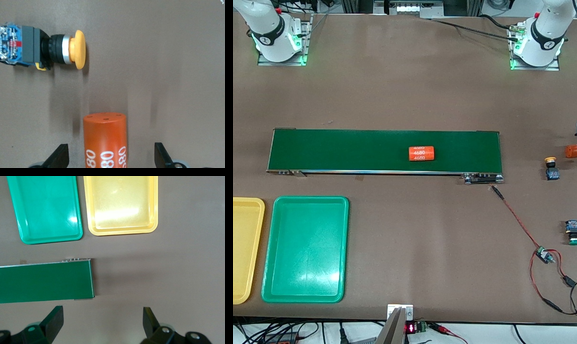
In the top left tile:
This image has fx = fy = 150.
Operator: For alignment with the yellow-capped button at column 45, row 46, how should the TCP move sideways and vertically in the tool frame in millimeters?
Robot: left: 62 millimetres, up: 107 millimetres
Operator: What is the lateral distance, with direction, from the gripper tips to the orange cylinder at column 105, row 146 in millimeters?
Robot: left: 5 millimetres
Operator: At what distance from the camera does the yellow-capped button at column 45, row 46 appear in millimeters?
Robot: 138 millimetres
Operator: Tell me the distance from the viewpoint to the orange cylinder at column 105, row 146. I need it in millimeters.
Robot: 139 millimetres
